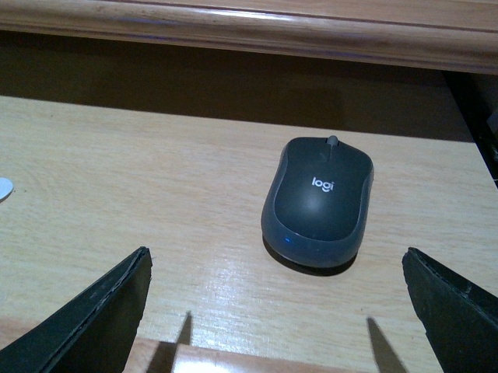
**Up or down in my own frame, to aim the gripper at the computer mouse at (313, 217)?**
down

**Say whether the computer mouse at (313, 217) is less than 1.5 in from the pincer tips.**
no

